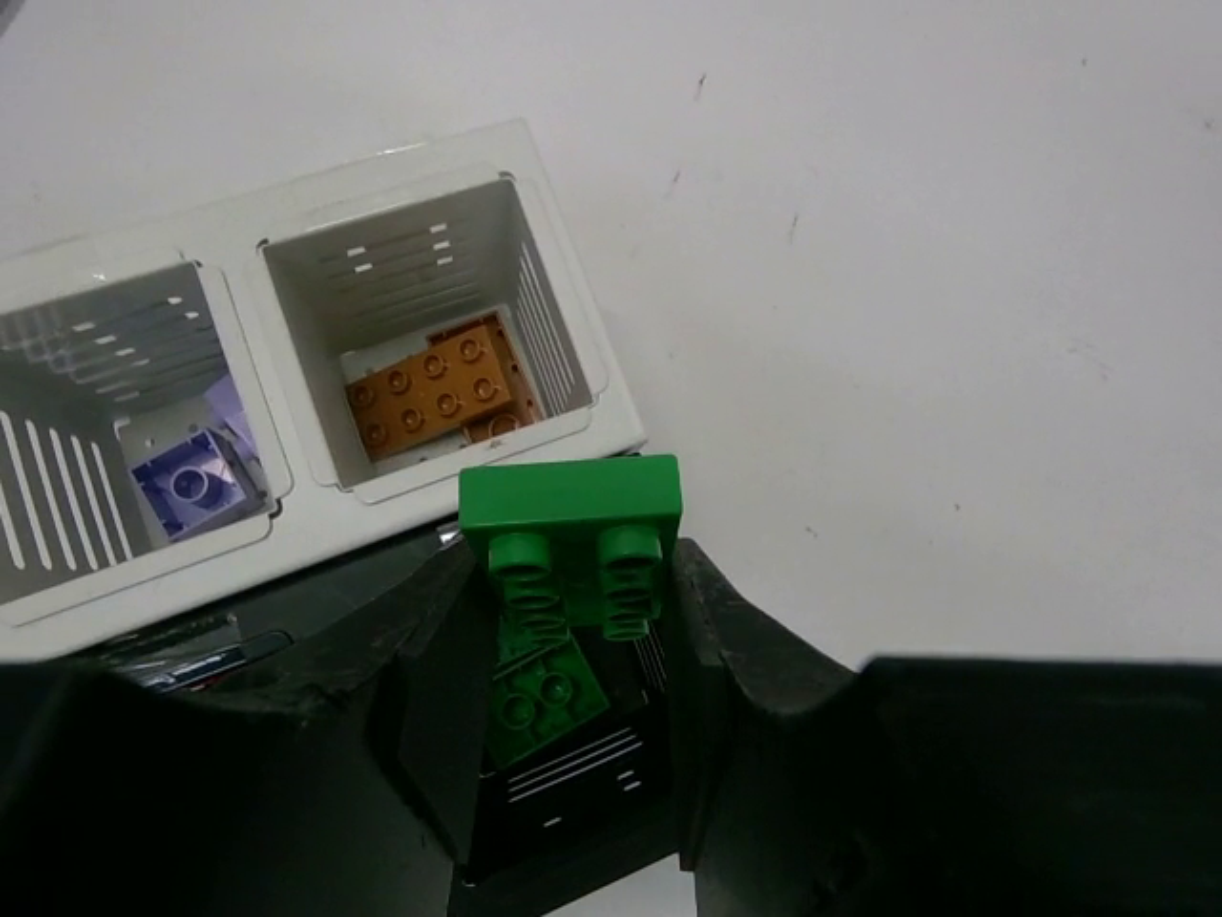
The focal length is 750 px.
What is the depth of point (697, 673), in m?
0.086
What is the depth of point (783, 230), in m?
0.377
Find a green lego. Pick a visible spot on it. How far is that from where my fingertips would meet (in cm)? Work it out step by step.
Where the fingertips would meet: pixel (580, 549), depth ≈ 14.9 cm
Green lego: pixel (545, 692), depth ≈ 29.1 cm
Forward = object depth − fingertip depth = 29.1 − 14.9 = 14.2 cm
Right of the fingertips ≈ -2.0 cm
Down from the fingertips ≈ 7.2 cm
Distance = √(forward² + right² + down²) = √(14.2² + (-2.0)² + 7.2²) = 16.0 cm
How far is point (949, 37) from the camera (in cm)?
40.9
